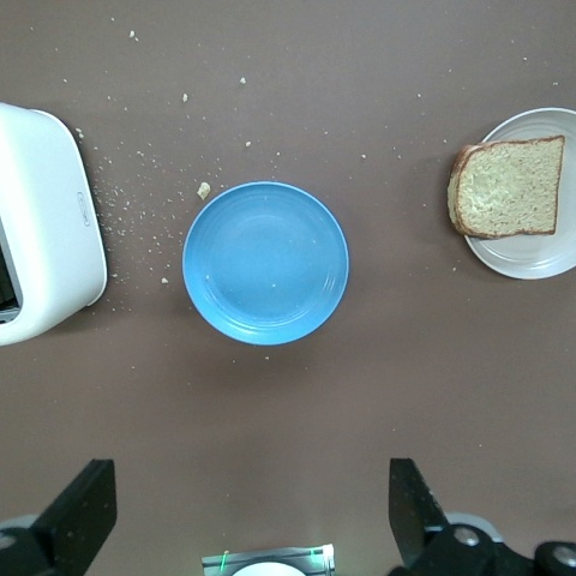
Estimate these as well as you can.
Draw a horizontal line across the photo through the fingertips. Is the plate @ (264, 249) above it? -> yes
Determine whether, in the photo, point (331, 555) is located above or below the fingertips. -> below
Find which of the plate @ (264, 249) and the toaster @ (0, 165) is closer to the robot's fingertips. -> toaster
